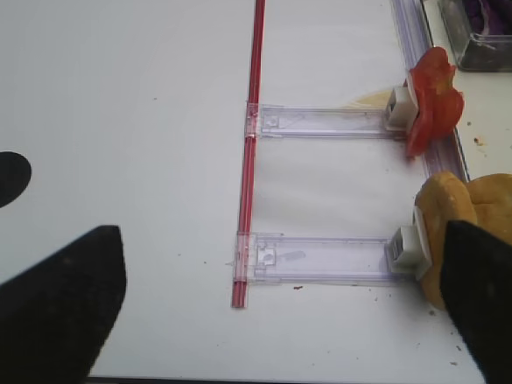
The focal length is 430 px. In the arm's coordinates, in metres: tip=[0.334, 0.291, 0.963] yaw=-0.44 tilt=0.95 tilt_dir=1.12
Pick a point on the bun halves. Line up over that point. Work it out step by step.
Bun halves: pixel (499, 218)
Going straight down, the gripper lands at: (277, 361)
Offset right in the image: about 0.148 m
Offset up in the image: about 0.077 m
Image right, in the arm's axes = (cos(yaw), sin(yaw)) = (cos(-0.44), sin(-0.44)) = (0.905, -0.426)
Image up, in the arm's axes = (-sin(yaw), cos(yaw)) = (0.426, 0.905)
Move = offset right * image right + offset up * image up = 0.148 * (0.905, -0.426) + 0.077 * (0.426, 0.905) = (0.167, 0.007) m
New position = tip + move = (0.334, 0.291) + (0.167, 0.007) = (0.501, 0.298) m
Distance to move = sqrt(0.167^2 + 0.007^2) = 0.167 m
Lined up before moving (within 0.02 m)? 0.167 >= 0.02, so no
